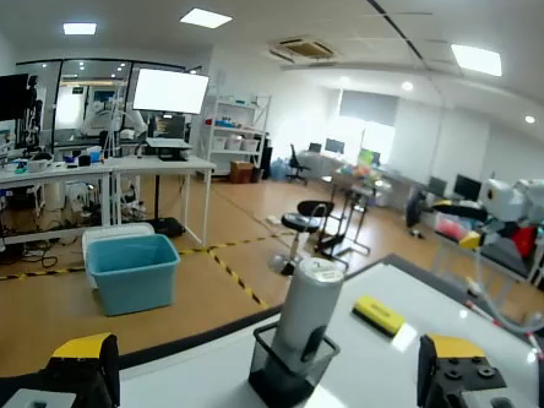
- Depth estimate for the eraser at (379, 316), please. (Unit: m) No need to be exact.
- About 0.43 m.
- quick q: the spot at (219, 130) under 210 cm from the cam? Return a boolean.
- False
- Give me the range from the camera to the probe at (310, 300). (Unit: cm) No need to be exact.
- Somewhere near 22 cm.
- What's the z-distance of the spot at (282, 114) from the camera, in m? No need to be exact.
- Approximately 5.38 m.
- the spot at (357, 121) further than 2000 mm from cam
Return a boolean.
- True
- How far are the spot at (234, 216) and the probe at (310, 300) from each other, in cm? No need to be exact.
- Best guess: 288 cm.
